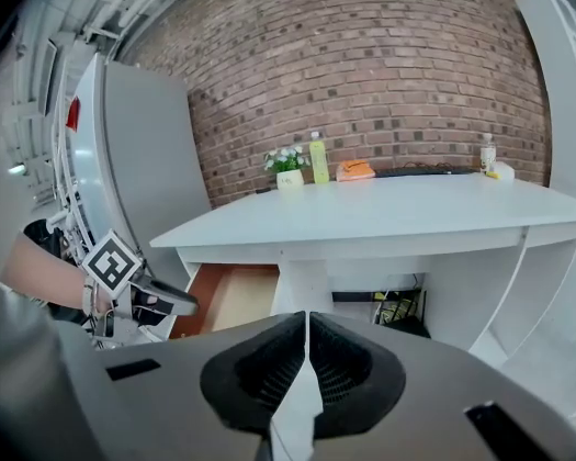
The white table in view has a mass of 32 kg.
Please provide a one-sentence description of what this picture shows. A wide-angle view from a gripper shows a white table against a brick wall with several small items on it, an open drawer beneath it, and a person's arm at the left beside a device bearing a square marker.
How far does the yellow-green bottle at (317, 159) sit from the drawer at (233, 292)? about 0.600 meters
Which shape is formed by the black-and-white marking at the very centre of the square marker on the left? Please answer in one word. Diamond
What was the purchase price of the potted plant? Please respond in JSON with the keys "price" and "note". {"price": null, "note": "The purchase price cannot be determined from the photo."}
Tell me the distance between the camera and the point at (408, 128). about 0.555 meters
Which one is less deep in the scene, the drawer at (233, 292) or the yellow-green bottle at (317, 159)? the drawer
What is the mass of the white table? The white table has a mass of 32 kg.
